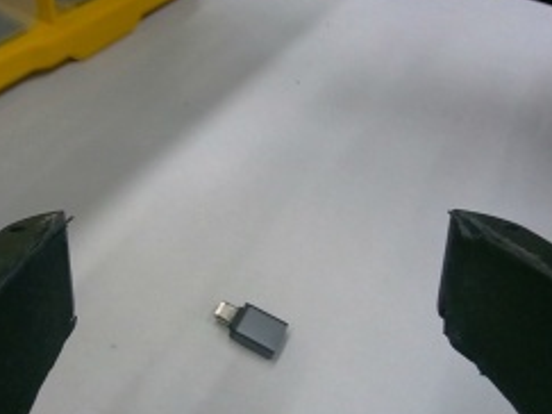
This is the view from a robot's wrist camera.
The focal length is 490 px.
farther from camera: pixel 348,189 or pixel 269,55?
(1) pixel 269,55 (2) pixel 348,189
1
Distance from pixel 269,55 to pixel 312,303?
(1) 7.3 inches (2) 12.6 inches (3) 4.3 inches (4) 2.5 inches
1
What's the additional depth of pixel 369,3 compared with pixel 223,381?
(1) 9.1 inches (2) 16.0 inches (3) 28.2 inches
1
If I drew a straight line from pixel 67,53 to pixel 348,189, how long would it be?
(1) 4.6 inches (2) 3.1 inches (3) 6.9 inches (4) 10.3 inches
3
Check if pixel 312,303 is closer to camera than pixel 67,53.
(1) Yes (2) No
1
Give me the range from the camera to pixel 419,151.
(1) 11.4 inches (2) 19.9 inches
1
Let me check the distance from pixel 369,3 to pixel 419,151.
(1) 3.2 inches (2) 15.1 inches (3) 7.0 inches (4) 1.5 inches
3
